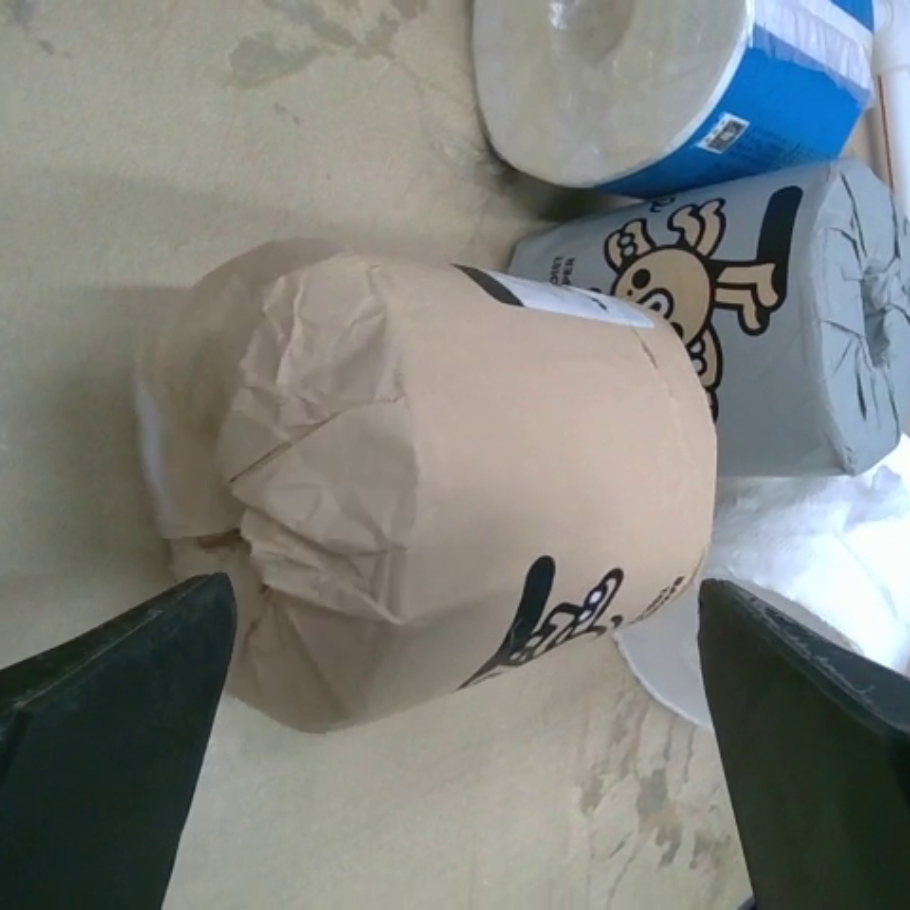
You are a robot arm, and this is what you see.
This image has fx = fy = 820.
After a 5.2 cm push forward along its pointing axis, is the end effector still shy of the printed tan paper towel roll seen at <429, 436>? No.
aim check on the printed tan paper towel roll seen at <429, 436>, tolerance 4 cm Yes.
